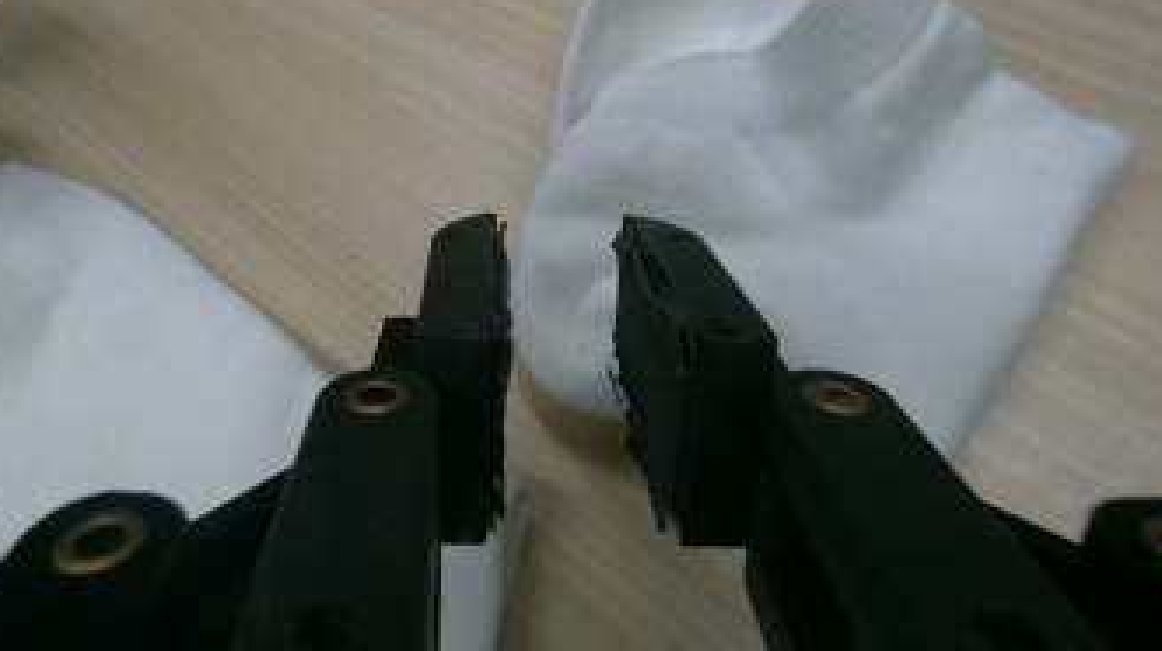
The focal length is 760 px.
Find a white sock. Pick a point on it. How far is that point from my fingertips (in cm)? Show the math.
Where the fingertips would meet: at (552, 274), depth ≈ 11.2 cm
White sock: at (817, 127), depth ≈ 12.9 cm
Ahead = object depth − fingertip depth = 12.9 − 11.2 = 1.7 cm
Right of the fingertips ≈ 4.7 cm
Down from the fingertips ≈ -2.4 cm
Total distance = √(ahead² + right² + down²) = √(1.7² + 4.7² + (-2.4)²) = 5.5 cm
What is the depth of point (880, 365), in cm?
11.7
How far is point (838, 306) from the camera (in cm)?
12.3
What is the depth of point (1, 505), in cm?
13.9
